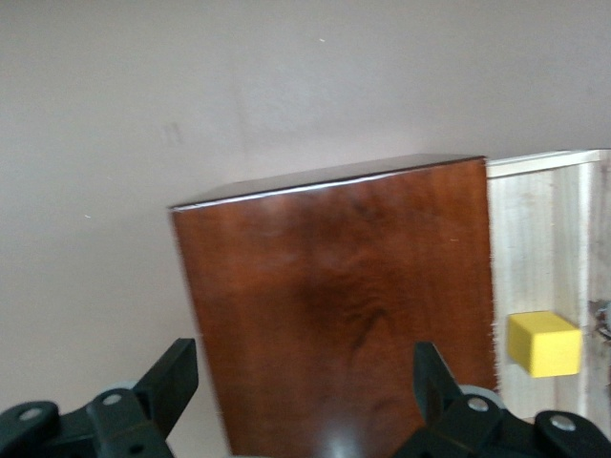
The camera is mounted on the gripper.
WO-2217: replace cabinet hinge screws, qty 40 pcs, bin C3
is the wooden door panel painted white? No, it's reddish brown.
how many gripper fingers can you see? Two gripper fingers are visible.
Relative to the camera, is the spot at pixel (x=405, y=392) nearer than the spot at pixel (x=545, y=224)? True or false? True.
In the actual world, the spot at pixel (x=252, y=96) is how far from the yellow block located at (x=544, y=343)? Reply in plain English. I'd say 441 mm.
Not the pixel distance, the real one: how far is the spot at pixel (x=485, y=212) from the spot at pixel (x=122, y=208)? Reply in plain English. I'd say 457 mm.
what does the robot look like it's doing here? It seems to be working at a small open wooden cabinet, maybe opening or closing its door or handling the block inside.
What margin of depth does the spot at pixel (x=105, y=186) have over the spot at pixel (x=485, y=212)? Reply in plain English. The gap is 208 mm.
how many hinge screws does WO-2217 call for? WO-2217 calls for 40 pcs.
